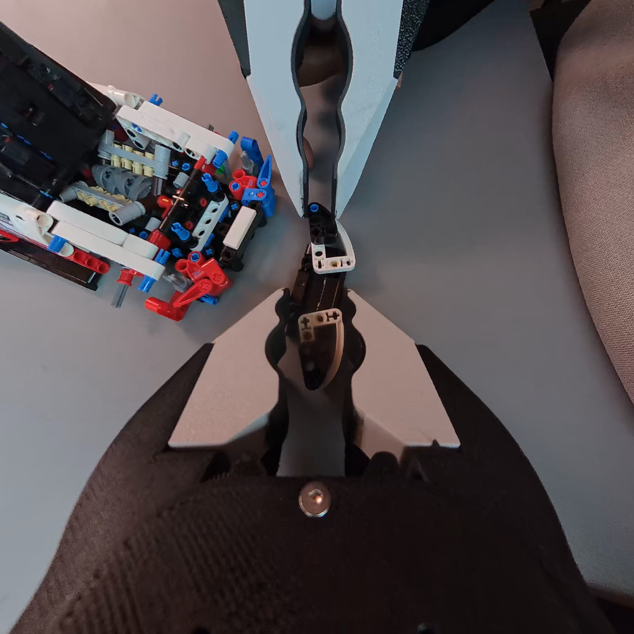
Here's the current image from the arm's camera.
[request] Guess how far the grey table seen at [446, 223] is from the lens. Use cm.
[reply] 16.3 centimeters.
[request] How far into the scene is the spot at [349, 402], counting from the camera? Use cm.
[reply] 7.4 centimeters.
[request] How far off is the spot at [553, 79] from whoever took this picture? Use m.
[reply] 0.181 meters.
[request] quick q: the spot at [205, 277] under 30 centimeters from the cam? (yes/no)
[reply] Yes.
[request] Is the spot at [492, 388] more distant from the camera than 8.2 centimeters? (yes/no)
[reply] Yes.
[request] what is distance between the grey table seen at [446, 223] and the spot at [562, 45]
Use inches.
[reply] 6.1 inches.
